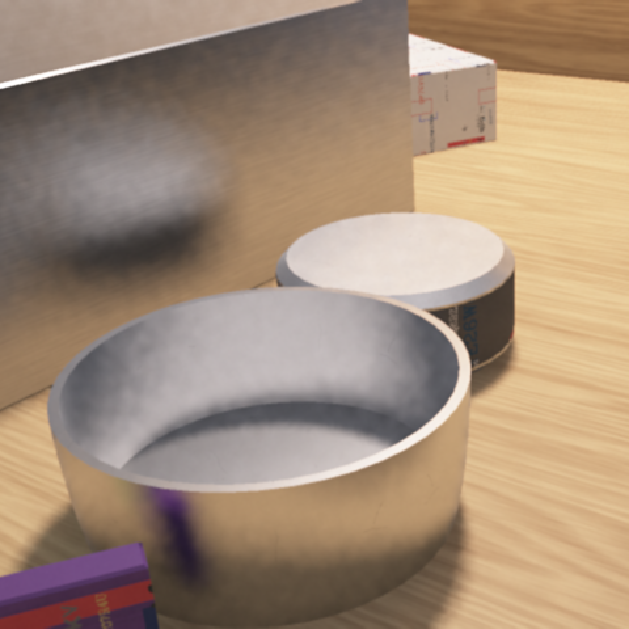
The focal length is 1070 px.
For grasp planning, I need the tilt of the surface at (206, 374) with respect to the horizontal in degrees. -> 84
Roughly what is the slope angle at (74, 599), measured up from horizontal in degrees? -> 90
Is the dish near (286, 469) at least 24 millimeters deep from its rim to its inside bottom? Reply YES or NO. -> YES
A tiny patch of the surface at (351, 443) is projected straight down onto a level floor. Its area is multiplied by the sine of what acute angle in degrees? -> 90
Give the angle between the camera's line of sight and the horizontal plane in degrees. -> 25
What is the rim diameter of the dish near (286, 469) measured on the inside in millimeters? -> 105
